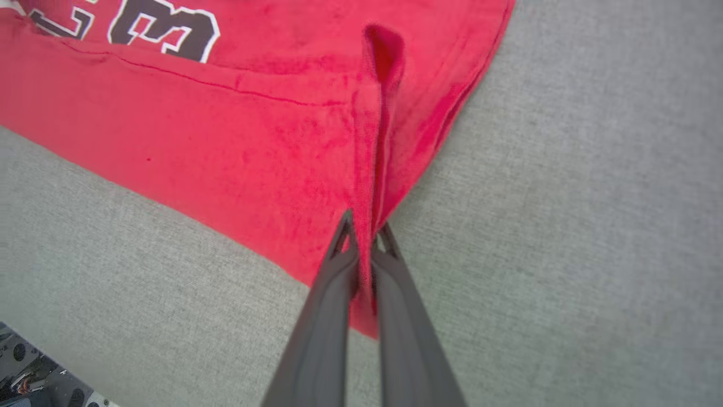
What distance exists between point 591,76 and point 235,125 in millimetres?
187

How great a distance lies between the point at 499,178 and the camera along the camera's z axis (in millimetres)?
130

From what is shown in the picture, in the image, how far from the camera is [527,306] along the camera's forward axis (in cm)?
12.2

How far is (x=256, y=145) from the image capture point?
14.5 cm

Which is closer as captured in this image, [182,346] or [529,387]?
[529,387]

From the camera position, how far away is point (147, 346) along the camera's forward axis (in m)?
0.145

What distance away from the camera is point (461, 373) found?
123 mm

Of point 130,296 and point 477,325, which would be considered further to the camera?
point 130,296

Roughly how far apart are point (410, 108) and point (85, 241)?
0.202 metres

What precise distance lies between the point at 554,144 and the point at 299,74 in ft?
0.437

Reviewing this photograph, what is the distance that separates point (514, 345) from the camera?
0.121m

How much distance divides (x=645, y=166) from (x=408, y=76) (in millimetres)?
122

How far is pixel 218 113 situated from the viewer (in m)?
0.150

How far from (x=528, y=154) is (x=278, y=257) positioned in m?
0.132

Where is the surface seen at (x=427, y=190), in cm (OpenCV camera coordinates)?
(3.2, -0.4, 13.2)

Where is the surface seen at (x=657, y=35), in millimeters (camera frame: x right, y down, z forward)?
(160, -88, 136)

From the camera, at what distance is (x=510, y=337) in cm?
12.2

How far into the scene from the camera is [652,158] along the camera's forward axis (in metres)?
0.125

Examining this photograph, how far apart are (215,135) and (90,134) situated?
0.083 m

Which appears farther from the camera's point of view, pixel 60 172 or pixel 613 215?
pixel 60 172

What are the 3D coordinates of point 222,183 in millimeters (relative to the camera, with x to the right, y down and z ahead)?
(-72, -9, 145)
